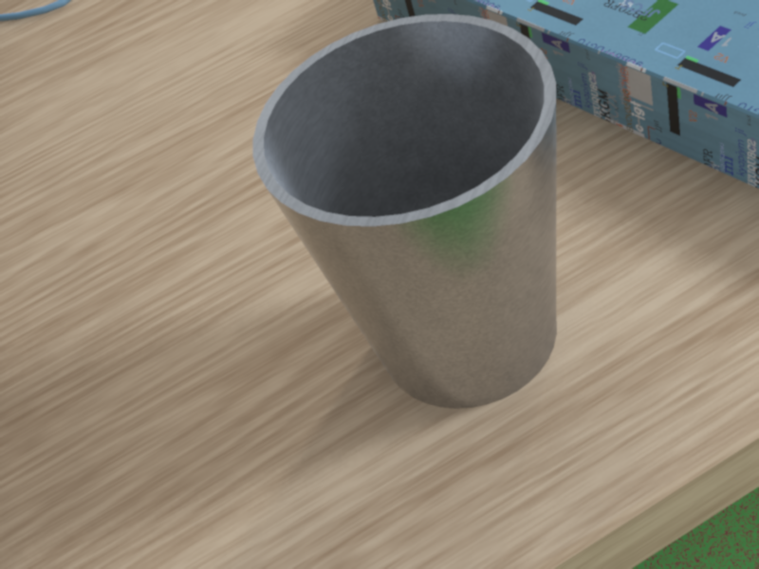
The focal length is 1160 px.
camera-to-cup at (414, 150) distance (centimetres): 35
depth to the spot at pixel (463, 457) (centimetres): 34
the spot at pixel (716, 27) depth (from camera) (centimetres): 38
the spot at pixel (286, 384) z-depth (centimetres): 37
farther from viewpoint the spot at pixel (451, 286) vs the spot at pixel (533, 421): spot at pixel (533, 421)
